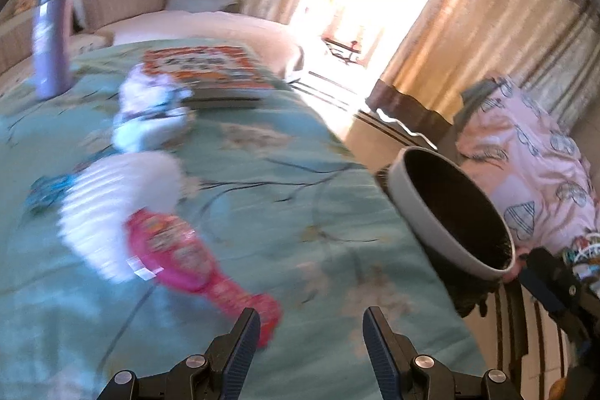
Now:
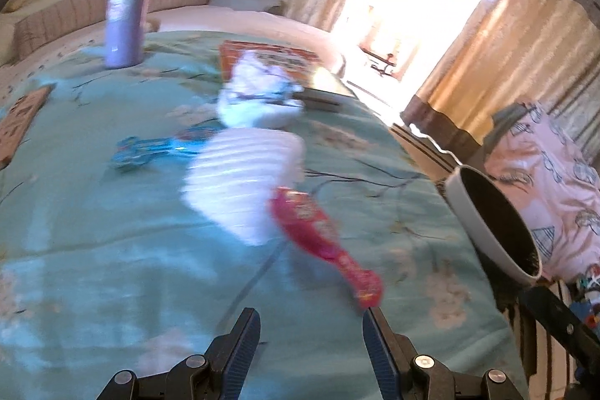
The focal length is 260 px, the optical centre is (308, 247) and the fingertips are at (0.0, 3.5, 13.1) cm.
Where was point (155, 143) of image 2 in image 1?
[57, 180]
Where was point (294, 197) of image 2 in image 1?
[154, 225]
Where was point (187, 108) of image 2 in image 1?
[96, 134]
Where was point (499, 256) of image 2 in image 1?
[452, 251]
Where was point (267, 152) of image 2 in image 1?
[115, 184]
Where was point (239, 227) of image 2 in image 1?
[107, 265]
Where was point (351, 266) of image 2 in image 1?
[231, 294]
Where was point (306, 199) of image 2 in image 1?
[171, 224]
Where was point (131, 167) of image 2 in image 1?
[40, 209]
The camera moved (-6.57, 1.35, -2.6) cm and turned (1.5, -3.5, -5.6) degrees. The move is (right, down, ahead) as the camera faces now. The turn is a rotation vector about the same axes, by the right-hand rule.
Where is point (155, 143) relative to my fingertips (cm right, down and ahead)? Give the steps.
Same point in image 1: (57, 180)
Lens distortion: too large to triangulate
Depth: about 16.9 cm
Right of the camera: about -12.3 cm
Down from the camera: about -8.4 cm
From the fingertips = (right, down, depth) - fingertips = (-12.3, -8.4, 16.9) - (0.0, 3.5, 13.1) = (-12.3, -11.9, 3.8) cm
Would the fingertips close on that exact spot? no
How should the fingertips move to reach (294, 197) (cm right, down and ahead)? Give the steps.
Same point in image 1: (154, 225)
Lens distortion: too large to triangulate
Depth: about 15.2 cm
Right of the camera = (x - centre x) * depth / focal length = (294 - 308) * 15.2 / 260 = -0.8 cm
Down from the camera = (y - centre y) * depth / focal length = (197 - 247) * 15.2 / 260 = -2.9 cm
From the fingertips = (right, down, depth) - fingertips = (-0.8, -2.9, 15.2) - (0.0, 3.5, 13.1) = (-0.8, -6.4, 2.1) cm
Would the fingertips close on that exact spot? no
